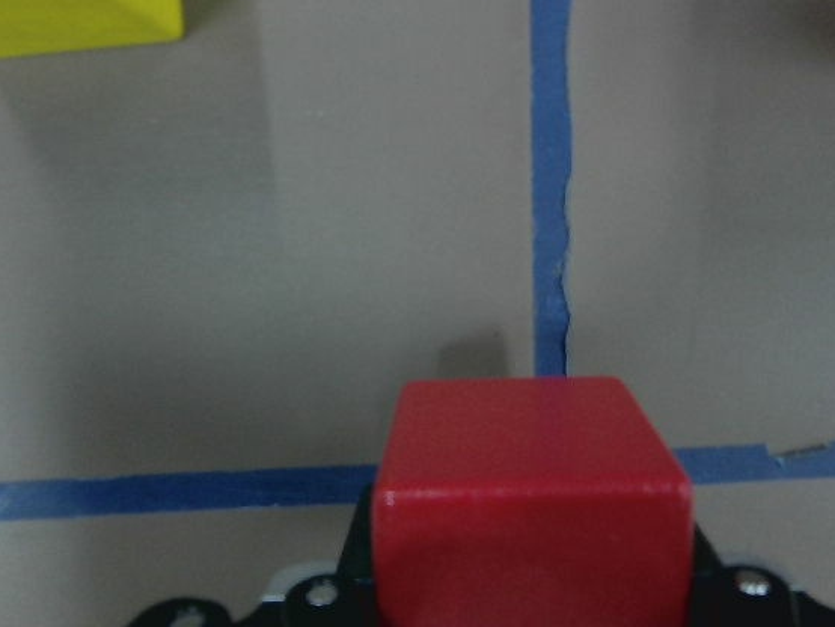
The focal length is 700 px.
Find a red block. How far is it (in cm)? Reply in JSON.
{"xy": [534, 507], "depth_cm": 11.0}
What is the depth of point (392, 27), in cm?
15.0
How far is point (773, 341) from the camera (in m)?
0.162
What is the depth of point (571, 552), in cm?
11.2
